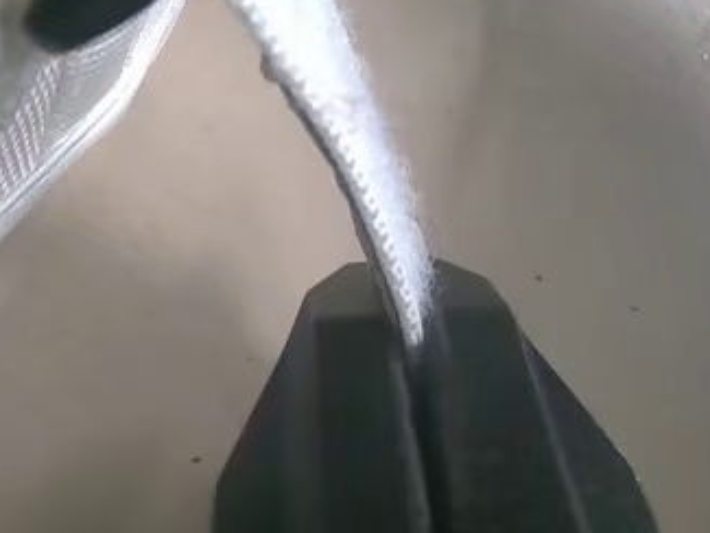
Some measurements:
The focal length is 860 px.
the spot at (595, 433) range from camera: 0.07 meters
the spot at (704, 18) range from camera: 0.29 meters
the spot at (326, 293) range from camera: 0.08 meters
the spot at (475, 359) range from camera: 0.07 meters
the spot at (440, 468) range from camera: 0.06 meters
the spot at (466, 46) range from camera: 0.20 meters
